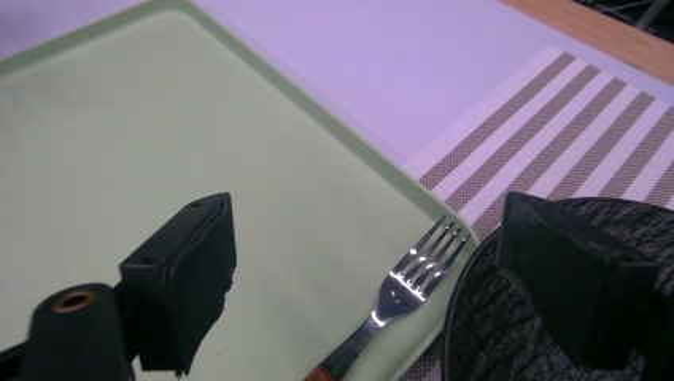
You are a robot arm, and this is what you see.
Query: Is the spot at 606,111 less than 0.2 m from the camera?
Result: No.
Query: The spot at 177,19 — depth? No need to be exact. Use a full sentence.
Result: From the look of it, the spot at 177,19 is 0.33 m from the camera.
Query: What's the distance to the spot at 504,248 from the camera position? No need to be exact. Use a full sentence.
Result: Seen from the camera, the spot at 504,248 lies at a depth of 0.09 m.
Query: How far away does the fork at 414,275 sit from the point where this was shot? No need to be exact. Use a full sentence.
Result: The range from the camera to the fork at 414,275 is 0.20 m.
